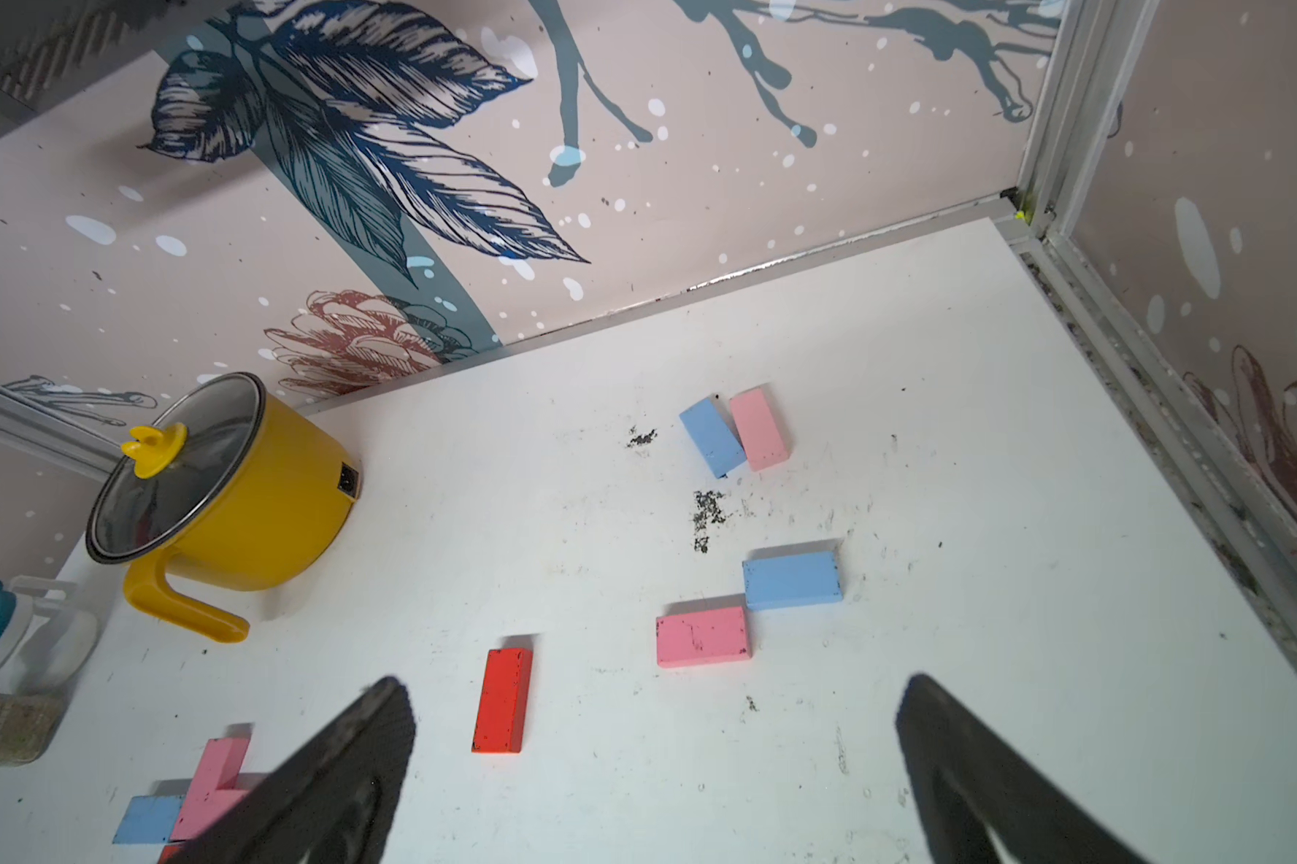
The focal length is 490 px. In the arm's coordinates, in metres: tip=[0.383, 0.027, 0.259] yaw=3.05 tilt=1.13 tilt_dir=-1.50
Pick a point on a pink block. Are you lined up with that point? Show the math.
Pink block: at (703, 637)
Going straight down, the gripper lands at: (792, 776)
Error right in the image ≈ -0.044 m
Error up in the image ≈ 0.069 m
Image right, in the arm's axes = (cos(yaw), sin(yaw)) = (cos(3.05), sin(3.05)) = (-0.996, 0.091)
Image up, in the arm's axes = (-sin(yaw), cos(yaw)) = (-0.091, -0.996)
Move = error right * image right + error up * image up = -0.044 * (-0.996, 0.091) + 0.069 * (-0.091, -0.996) = (0.038, -0.073) m
New position = tip + move = (0.383, 0.027) + (0.038, -0.073) = (0.421, -0.046) m
Distance to move = sqrt(0.038^2 + (-0.073)^2) = 0.082 m
Lined up (within 0.02 m)? 0.082 >= 0.02, so no
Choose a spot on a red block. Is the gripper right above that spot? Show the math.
Red block: at (509, 661)
Going straight down, the gripper lands at: (792, 776)
Error right in the image ≈ -0.188 m
Error up in the image ≈ 0.064 m
Image right, in the arm's axes = (cos(yaw), sin(yaw)) = (cos(3.05), sin(3.05)) = (-0.996, 0.091)
Image up, in the arm's axes = (-sin(yaw), cos(yaw)) = (-0.091, -0.996)
Move = error right * image right + error up * image up = -0.188 * (-0.996, 0.091) + 0.064 * (-0.091, -0.996) = (0.181, -0.081) m
New position = tip + move = (0.383, 0.027) + (0.181, -0.081) = (0.564, -0.054) m
Distance to move = sqrt(0.181^2 + (-0.081)^2) = 0.198 m
Lined up (within 0.02 m)? 0.198 >= 0.02, so no
